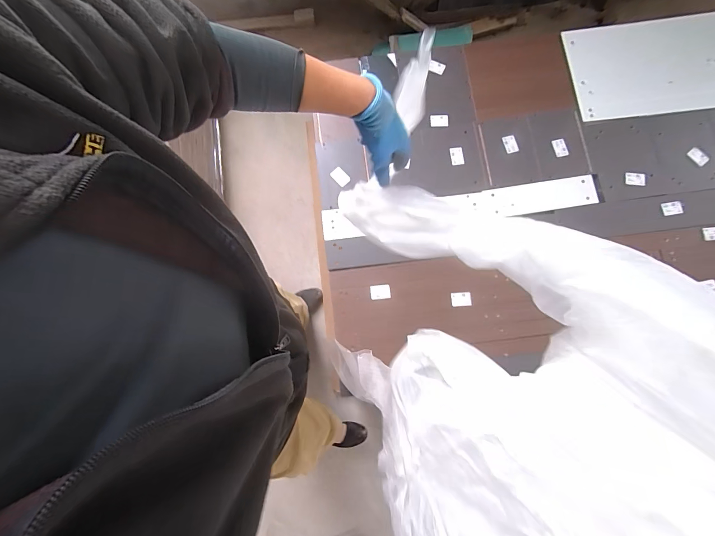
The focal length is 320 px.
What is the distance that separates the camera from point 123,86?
236mm

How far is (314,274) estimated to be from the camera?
56.11 inches

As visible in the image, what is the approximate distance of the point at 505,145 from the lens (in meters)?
1.11

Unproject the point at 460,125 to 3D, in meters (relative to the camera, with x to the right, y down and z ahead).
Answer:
(0.363, -0.501, 1.135)

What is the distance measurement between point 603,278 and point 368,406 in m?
1.19

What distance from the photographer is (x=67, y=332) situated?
0.535ft

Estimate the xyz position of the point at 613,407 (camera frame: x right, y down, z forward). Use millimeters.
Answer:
(263, 144, 330)

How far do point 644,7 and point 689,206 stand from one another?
1.39 metres

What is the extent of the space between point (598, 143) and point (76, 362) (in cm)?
146.6

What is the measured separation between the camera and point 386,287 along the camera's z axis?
1031mm

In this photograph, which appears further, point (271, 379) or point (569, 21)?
point (569, 21)

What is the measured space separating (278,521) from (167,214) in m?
1.50

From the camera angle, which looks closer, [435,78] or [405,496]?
[405,496]

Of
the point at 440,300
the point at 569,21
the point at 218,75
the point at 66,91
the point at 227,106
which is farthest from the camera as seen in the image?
the point at 569,21

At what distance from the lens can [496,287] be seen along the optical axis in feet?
3.34

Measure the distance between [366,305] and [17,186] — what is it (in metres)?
0.93

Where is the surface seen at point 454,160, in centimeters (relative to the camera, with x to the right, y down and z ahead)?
(33.5, -37.2, 111.5)

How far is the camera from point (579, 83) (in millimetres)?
1170

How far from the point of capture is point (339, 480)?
52.70 inches

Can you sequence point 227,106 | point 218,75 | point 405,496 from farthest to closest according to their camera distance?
point 405,496 > point 227,106 > point 218,75

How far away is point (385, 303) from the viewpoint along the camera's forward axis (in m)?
1.03

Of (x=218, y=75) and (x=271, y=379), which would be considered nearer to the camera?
(x=271, y=379)

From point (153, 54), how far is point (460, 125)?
1080 millimetres
